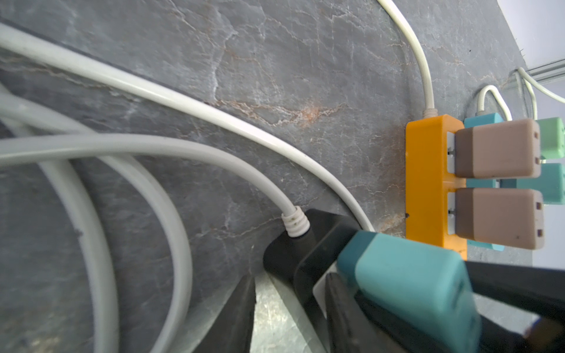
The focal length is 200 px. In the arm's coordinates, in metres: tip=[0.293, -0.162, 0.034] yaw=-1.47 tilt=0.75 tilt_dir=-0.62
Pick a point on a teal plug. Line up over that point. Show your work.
Teal plug: at (413, 276)
Spot straight below the gripper: (284, 288)
Offset right in the image ≈ 0.029 m
Offset up in the image ≈ 0.014 m
Image right, in the arm's axes = (cos(yaw), sin(yaw)) = (cos(-1.47), sin(-1.47)) = (0.101, -0.995)
Image up, in the arm's axes = (-sin(yaw), cos(yaw)) = (0.995, 0.101)
Move = offset right × image right + offset up × image up = 0.029 × (0.101, -0.995) + 0.014 × (0.995, 0.101) = (0.017, -0.027) m
Target = tip + move = (0.293, -0.162) + (0.017, -0.027) = (0.310, -0.189) m
Distance to move = √(0.017² + (-0.027)²) = 0.032 m
Lined up already (within 0.02 m)? 0.032 ≥ 0.02, so no
